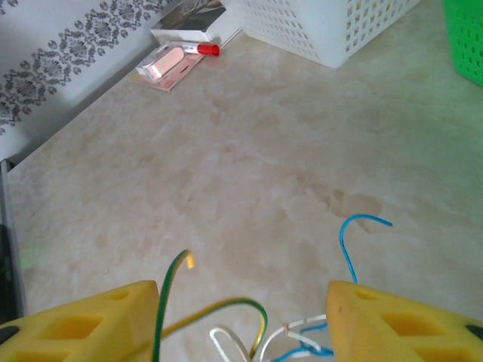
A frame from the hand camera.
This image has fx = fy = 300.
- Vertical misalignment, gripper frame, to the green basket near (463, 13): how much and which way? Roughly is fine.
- Nudge it 90 mm up.
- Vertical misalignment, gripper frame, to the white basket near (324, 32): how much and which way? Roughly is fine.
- Nudge it 81 mm up.
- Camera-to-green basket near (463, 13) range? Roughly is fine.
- I'd estimate 195 mm.
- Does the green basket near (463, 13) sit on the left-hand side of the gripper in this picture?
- nope
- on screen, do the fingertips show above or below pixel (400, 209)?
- In the picture, the fingertips are below pixel (400, 209).
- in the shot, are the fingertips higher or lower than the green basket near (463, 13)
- In the shot, the fingertips appear lower than the green basket near (463, 13).
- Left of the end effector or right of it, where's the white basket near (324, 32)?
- Right, as far as I can tell.
